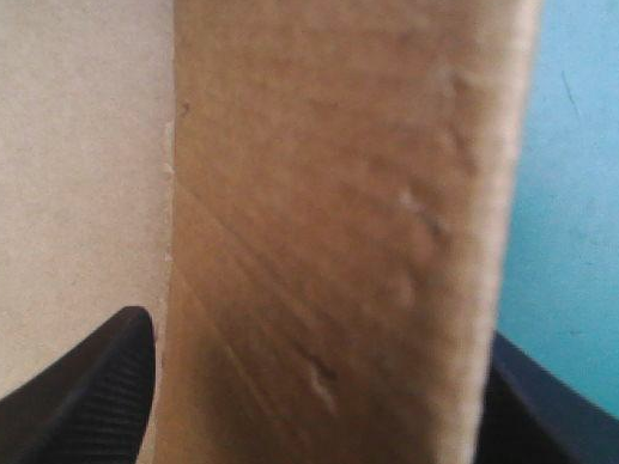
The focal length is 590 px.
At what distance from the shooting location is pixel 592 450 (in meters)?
0.08

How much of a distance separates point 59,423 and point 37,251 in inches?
4.28

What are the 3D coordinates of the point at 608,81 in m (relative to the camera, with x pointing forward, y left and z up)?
(0.146, -0.073, 0.037)

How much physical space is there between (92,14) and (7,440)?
0.389ft

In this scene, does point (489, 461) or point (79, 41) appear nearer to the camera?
point (489, 461)

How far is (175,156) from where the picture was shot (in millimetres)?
156

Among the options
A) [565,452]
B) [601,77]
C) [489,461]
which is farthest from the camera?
[601,77]

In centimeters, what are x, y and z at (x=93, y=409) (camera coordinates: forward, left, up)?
(9.1, 3.2, -2.7)

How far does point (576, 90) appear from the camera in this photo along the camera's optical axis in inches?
5.80

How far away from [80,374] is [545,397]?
2.71 inches

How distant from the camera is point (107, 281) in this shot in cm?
17.4

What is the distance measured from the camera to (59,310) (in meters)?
0.18

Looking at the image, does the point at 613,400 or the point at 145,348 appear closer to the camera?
the point at 145,348

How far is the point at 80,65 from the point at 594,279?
14.8 cm

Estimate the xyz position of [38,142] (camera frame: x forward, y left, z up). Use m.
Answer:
(0.165, 0.077, 0.025)

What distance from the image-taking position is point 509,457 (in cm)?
9.2

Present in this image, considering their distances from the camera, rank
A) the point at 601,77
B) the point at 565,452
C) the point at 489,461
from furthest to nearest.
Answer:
the point at 601,77, the point at 489,461, the point at 565,452

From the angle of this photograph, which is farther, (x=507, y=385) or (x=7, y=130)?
(x=7, y=130)

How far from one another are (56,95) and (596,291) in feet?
0.51

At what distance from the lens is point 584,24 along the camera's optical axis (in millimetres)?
143

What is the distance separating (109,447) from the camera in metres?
0.10

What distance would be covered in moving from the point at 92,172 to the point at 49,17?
0.04 metres

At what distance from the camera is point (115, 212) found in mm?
168
